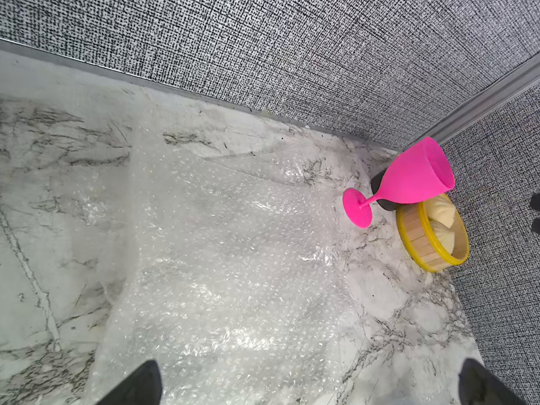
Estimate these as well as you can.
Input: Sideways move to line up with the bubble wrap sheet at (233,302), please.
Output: Just about 8.0 centimetres to the left.
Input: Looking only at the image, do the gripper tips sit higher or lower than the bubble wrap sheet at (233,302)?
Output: In the image, the gripper tips appear lower than the bubble wrap sheet at (233,302).
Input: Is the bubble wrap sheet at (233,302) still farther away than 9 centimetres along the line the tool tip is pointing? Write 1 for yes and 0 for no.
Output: 1
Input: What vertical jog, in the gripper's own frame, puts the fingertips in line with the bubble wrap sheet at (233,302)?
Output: Shift 15.6 centimetres down.
